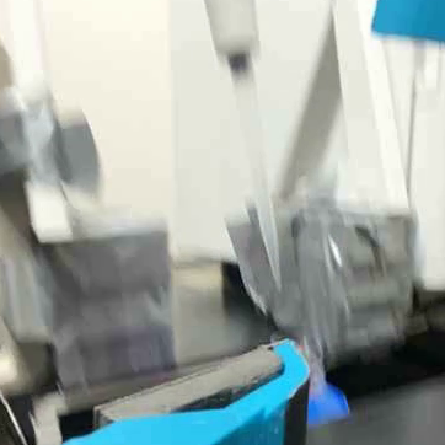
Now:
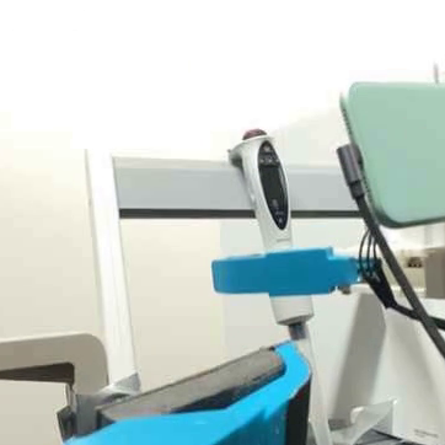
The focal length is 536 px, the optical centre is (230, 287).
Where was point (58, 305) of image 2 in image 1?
out of view
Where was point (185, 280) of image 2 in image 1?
[130, 74]
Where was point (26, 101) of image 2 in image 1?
out of view
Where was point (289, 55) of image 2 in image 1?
out of view
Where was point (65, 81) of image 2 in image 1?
out of view
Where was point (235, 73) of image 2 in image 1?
out of view
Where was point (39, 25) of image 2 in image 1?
out of view
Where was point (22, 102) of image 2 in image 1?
out of view
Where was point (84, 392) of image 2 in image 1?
out of view
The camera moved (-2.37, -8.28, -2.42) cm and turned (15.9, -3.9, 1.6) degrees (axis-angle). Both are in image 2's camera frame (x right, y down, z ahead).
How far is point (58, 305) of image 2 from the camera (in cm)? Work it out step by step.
In image 1: out of view, so can't triangulate
Depth by eye ~ 96.3 cm
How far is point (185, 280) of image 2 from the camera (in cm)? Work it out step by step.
In image 1: (130, 74)
Lens distortion: small
Without the rotation = (130, 74) rotated by (-15.9, 3.9, -1.6) degrees = (169, 236)
Disparity in y = 236 - 280 = -44 px
Pixels from centre = 236 - 287 = -51 px
Depth = (focal length * move down - pixels from centre * move ahead) / disparity = (536 * (-8.28) - (-51) * (-2.42)) / (-44) = (-4438.08 - 123.42) / (-44) = -4561.5 / (-44) = 103.7 cm
